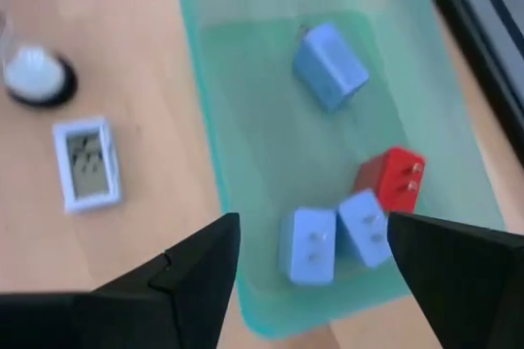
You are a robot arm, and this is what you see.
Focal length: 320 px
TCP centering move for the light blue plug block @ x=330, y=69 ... right: 0.020 m and up: 0.046 m
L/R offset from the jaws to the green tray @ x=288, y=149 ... left: 0.012 m
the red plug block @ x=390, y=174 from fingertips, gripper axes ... right: 0.059 m, down: 0.021 m and forward: 0.109 m
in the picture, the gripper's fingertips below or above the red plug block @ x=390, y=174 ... below
